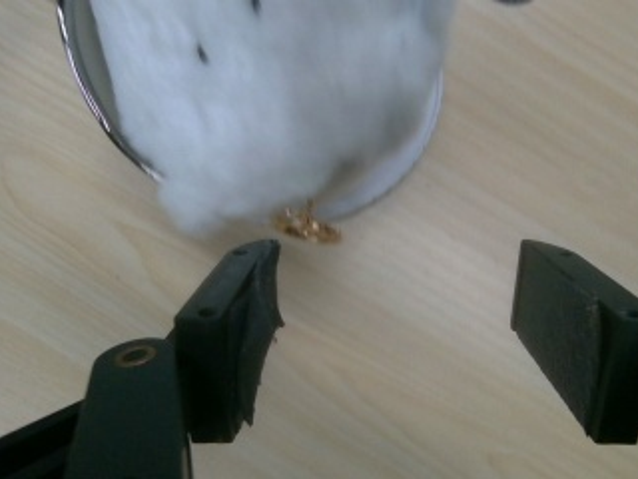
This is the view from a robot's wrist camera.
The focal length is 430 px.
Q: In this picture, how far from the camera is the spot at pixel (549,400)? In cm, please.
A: Estimated at 22.8cm.
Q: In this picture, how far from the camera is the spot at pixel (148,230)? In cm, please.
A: Estimated at 23.9cm.
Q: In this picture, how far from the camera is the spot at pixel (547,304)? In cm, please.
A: Estimated at 8.4cm.
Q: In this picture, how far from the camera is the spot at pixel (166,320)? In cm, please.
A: Estimated at 23.3cm.
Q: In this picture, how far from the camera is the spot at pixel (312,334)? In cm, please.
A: Estimated at 23.2cm.
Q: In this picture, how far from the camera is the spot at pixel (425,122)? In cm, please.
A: Estimated at 24.3cm.
